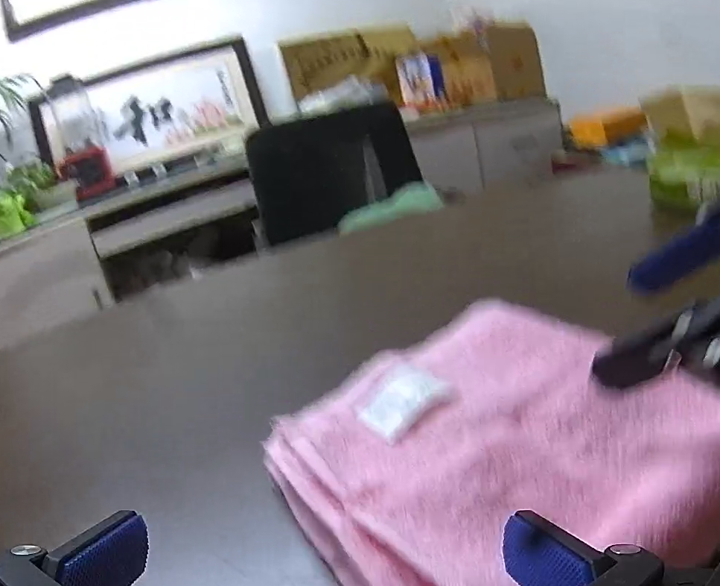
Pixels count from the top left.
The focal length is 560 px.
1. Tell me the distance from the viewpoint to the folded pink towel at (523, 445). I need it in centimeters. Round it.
20
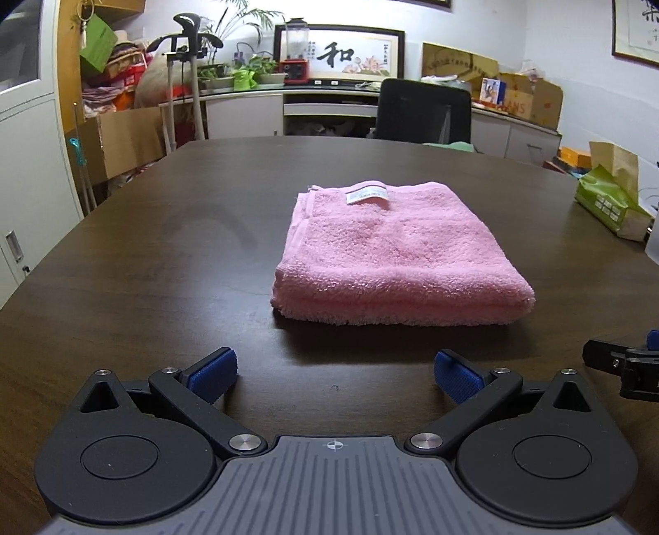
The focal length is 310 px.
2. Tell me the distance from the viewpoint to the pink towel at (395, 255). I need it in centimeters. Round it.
20
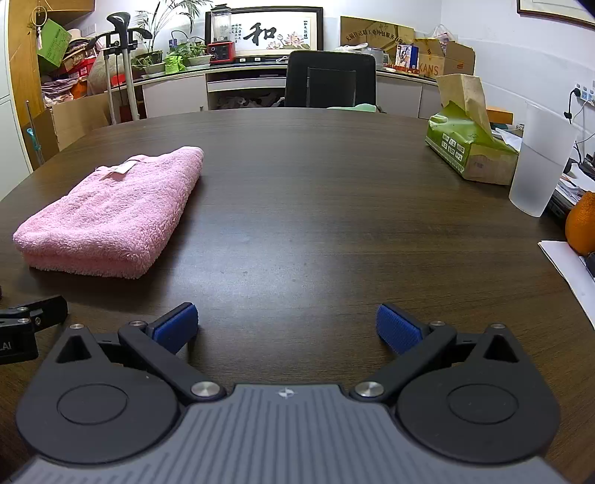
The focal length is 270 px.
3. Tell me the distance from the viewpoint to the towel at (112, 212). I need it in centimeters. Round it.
20
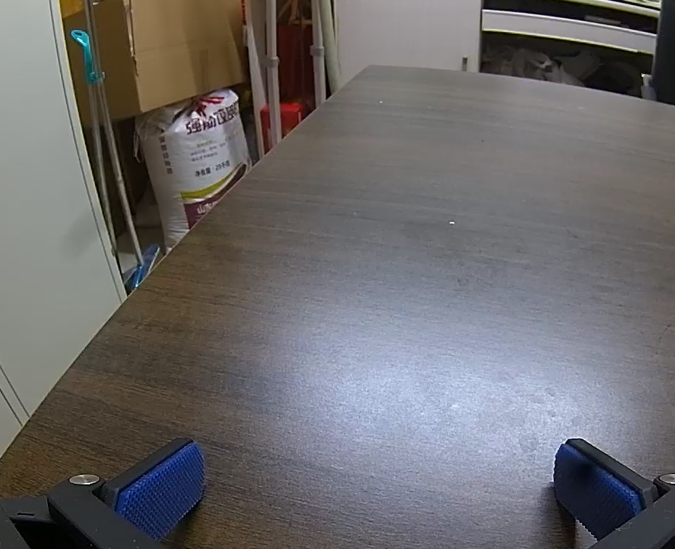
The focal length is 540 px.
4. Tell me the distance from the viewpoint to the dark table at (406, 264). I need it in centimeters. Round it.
24
